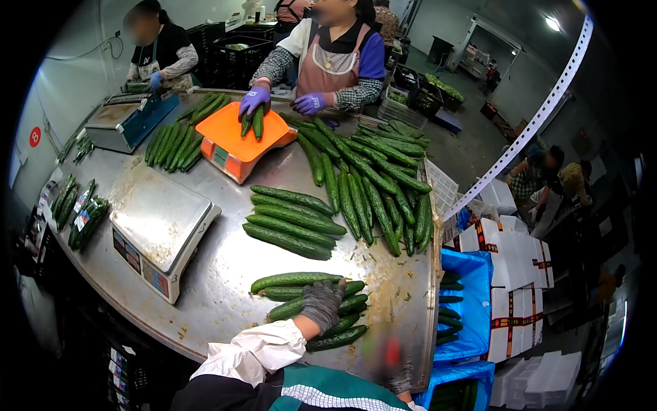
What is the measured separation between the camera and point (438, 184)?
1.179 m

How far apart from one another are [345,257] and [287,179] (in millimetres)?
318

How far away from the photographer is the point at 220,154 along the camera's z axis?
618 mm

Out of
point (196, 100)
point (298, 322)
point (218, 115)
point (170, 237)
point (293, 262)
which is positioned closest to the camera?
point (298, 322)

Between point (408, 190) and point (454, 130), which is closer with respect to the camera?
point (408, 190)

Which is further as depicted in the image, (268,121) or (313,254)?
(268,121)

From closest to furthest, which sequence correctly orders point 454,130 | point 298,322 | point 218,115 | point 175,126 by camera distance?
point 298,322 → point 218,115 → point 175,126 → point 454,130

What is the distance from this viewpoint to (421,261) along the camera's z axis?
62.3 centimetres

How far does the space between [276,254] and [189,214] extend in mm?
262

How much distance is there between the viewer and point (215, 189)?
2.064ft

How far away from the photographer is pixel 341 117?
923mm

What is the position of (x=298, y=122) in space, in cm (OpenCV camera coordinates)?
(-12.6, -35.2, 82.0)

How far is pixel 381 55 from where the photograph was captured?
2.212 feet

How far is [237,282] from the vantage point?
499mm

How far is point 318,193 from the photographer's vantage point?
27.18 inches

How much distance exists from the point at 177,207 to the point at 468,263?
43.03 inches

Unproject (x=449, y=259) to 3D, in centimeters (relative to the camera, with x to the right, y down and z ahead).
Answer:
(49.2, 21.3, 73.8)

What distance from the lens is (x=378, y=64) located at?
2.308 feet

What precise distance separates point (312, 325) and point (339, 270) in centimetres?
21.8

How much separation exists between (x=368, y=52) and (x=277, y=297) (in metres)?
0.908

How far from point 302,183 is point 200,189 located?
359 mm

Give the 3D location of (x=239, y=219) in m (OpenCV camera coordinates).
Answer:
(-0.268, 0.039, 0.592)

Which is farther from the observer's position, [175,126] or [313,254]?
[175,126]
